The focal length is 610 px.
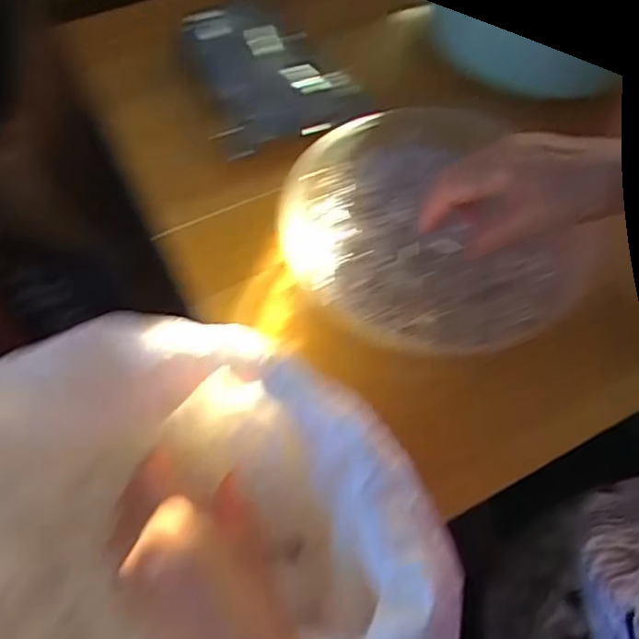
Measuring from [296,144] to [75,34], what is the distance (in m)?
0.210

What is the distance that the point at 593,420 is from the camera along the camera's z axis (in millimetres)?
438

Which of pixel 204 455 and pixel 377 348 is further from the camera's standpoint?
pixel 377 348

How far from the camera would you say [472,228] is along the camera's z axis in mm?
482

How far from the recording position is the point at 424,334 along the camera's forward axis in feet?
1.456

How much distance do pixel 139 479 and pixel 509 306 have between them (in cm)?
28.4

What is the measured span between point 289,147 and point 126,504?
1.058 feet

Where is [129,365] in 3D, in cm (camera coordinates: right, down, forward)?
(-10.1, 2.5, 32.4)

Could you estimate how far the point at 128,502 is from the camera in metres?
0.354

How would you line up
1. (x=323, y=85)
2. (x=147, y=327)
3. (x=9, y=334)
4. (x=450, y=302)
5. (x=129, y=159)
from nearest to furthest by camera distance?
(x=147, y=327)
(x=450, y=302)
(x=129, y=159)
(x=323, y=85)
(x=9, y=334)

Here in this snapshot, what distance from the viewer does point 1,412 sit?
30.3 cm

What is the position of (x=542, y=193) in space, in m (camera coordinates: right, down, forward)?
(0.150, -0.084, 0.406)

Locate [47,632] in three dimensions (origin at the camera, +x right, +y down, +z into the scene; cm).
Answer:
(-16.6, 19.1, 37.0)

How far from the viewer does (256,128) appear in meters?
0.544

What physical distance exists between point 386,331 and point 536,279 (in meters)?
0.122

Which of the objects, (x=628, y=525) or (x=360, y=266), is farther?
(x=360, y=266)

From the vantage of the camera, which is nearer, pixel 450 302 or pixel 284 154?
pixel 450 302

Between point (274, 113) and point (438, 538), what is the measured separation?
1.313 ft

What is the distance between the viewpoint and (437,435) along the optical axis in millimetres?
410

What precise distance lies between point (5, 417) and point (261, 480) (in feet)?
0.485

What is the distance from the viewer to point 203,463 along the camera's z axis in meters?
0.367

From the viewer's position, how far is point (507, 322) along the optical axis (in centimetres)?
44.3

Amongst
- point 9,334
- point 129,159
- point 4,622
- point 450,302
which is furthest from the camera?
point 9,334
